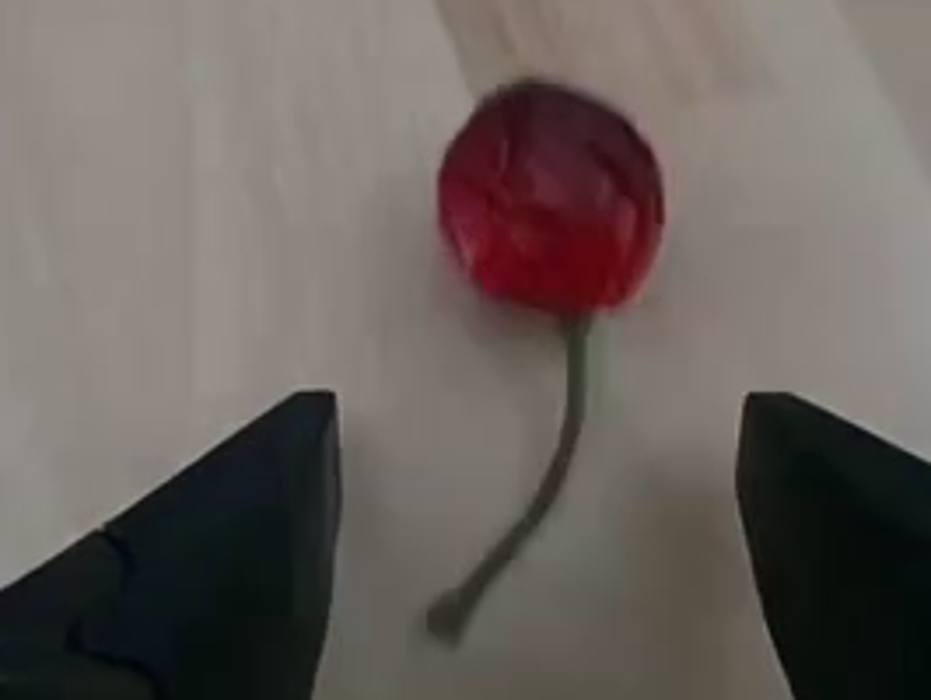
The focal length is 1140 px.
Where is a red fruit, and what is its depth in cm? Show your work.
Pixel: (551, 180)
Endpoints: (442, 163), (658, 235)
Size in pixels = sqrt((658 - 442)^2 + (235 - 163)^2) = 228 px
Physical size ≈ 2.3 cm
Distance = focal length * physical size / size in pixels = 1140 * 2.3 / 228 = 11.5 cm
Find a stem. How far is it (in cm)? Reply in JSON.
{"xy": [449, 617], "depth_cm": 10.4}
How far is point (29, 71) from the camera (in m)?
0.125
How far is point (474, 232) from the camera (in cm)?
11.4
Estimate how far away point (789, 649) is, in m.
0.083
